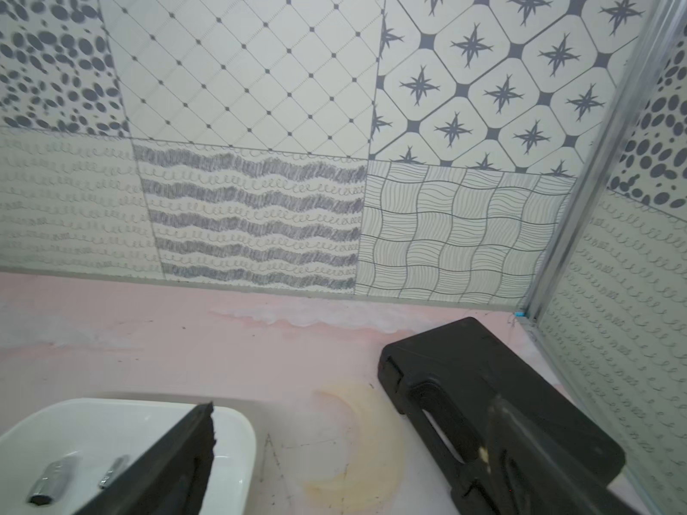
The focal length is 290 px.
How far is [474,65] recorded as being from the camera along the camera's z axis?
0.47 meters

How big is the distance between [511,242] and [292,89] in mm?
510

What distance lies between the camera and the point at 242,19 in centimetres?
44.4

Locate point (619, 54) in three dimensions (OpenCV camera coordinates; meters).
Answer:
(0.450, -0.309, 0.461)

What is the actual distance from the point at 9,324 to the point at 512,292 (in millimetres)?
954

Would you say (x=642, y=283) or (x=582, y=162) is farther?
(x=582, y=162)

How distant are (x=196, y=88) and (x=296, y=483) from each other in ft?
1.84

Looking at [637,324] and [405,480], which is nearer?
[405,480]

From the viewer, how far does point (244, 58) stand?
1.529 ft

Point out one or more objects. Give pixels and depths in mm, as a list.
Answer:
- flat black hard-shell case (496,378): 389 mm
- box (246,427): 310 mm

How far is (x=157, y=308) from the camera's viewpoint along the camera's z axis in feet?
1.79

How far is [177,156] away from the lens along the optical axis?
529 mm

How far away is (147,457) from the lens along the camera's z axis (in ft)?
0.23

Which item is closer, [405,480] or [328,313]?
[405,480]

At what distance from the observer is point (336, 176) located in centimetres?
54.8

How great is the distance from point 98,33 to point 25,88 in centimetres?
16.3

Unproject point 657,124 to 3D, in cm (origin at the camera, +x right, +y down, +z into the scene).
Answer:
(47.7, -18.8, 43.1)

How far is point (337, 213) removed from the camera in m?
0.58
